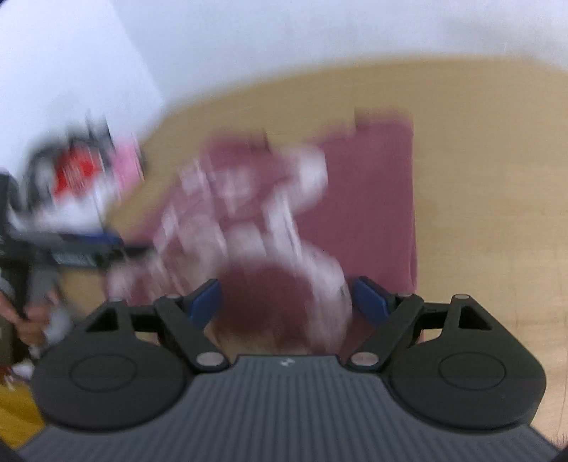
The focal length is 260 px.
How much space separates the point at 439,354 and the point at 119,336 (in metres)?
0.089

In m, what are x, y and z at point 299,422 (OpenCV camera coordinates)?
(0.002, 0.034, 0.042)

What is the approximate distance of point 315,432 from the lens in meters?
0.040

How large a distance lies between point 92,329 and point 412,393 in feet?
0.315

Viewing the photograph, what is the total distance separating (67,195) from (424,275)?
73.0cm

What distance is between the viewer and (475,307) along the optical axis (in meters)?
0.077

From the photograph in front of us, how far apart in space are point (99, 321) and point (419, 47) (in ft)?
2.469

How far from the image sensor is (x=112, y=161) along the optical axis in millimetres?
596

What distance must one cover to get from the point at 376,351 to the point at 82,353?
0.082 metres

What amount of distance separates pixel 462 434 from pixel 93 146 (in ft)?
2.757

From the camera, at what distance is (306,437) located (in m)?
0.039

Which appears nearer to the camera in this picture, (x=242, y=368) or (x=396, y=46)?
(x=242, y=368)

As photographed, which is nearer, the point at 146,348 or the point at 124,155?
the point at 146,348

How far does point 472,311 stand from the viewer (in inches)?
3.03

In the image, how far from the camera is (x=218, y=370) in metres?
0.057

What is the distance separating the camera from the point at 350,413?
1.73 inches

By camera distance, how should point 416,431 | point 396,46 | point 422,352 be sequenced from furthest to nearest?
point 396,46, point 422,352, point 416,431

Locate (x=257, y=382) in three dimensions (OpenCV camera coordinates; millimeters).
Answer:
(-7, 30, 52)

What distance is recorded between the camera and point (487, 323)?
0.220 ft

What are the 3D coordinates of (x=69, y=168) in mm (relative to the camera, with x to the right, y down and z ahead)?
(-561, -191, 478)

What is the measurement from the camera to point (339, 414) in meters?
0.044

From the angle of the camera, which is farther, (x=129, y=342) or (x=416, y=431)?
(x=129, y=342)

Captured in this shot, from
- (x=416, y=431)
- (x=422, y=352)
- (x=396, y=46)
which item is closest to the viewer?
(x=416, y=431)
